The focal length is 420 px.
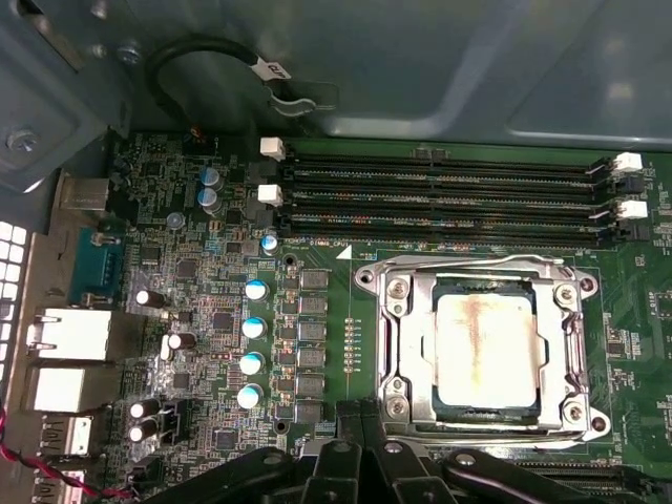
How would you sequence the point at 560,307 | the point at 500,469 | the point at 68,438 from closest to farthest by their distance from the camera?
the point at 500,469, the point at 68,438, the point at 560,307

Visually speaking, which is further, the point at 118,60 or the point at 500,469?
the point at 118,60

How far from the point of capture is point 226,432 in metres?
0.161

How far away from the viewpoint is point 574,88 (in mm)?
149

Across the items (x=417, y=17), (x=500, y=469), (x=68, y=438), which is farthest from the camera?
(x=68, y=438)

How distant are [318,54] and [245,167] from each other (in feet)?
0.205

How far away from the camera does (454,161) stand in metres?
0.182

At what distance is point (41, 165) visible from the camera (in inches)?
4.87

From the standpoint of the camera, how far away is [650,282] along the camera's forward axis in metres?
0.177

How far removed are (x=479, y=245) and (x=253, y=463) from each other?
0.124 m

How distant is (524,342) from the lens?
0.163 meters

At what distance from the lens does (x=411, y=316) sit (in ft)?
0.545

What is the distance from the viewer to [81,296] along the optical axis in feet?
0.531

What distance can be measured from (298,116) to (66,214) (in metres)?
0.097

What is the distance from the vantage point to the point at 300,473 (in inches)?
4.18

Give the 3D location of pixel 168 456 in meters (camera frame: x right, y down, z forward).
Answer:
(-0.064, 0.077, 0.159)

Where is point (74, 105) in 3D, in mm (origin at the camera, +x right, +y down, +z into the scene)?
(-74, -43, 118)

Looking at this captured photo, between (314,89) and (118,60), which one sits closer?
(118,60)

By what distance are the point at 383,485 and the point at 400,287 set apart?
85 millimetres

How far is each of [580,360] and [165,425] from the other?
0.162 m

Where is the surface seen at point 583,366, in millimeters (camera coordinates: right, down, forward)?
(99, 44, 164)

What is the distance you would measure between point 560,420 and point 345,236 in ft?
0.363
